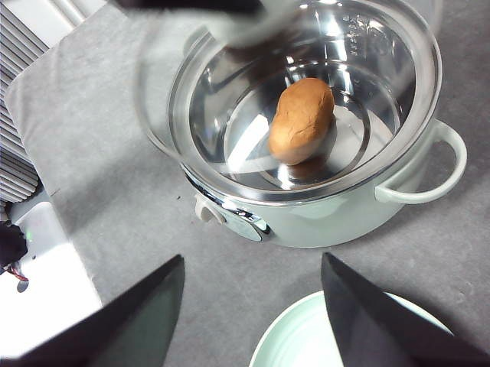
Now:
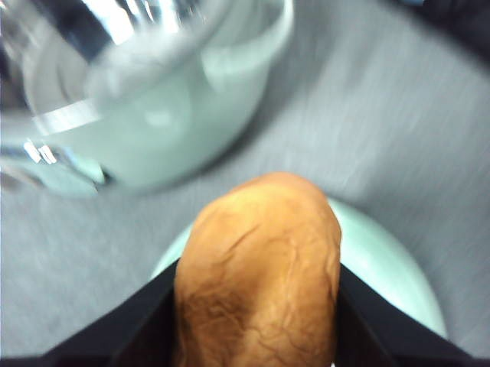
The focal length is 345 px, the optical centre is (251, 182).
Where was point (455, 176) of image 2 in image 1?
out of view
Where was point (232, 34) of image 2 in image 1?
[404, 177]
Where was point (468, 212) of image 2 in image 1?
out of view
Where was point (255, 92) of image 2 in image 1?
[401, 204]
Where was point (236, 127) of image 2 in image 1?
[376, 226]
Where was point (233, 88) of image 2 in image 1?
[387, 204]
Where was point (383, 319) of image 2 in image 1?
on the gripper
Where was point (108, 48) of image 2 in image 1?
hidden
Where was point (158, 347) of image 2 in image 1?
on the gripper
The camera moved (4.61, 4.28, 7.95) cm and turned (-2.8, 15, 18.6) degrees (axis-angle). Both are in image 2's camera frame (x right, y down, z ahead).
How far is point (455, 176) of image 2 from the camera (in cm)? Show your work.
In image 1: out of view, so can't triangulate
Estimated depth ≈ 26.6 cm
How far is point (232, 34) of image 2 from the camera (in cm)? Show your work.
In image 1: (404, 177)
Lens distortion: small
Corrected for the turn = (404, 177) rotated by (2.8, -15, -18.6) degrees = (296, 130)
Parallax in y = 130 - 34 = 96 px
Pixels from centre = 130 - 182 = -52 px
Depth = (focal length × move down - pixels from centre × move ahead) / parallax = (345 × 4.28 - (-52) × 7.95) / 96 = (1476.6 - (-413.4)) / 96 = 1890 / 96 = 19.7 cm
